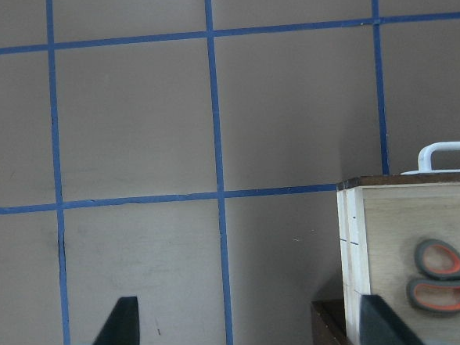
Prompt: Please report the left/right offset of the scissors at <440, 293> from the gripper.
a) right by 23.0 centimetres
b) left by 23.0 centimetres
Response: a

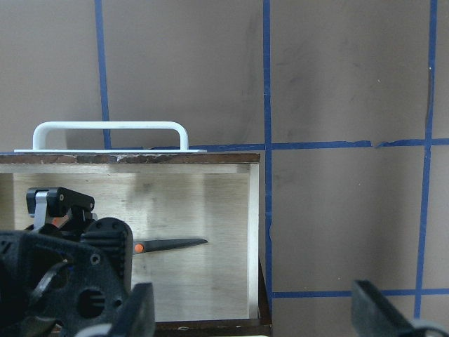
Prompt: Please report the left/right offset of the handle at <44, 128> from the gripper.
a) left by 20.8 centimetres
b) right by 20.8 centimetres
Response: a

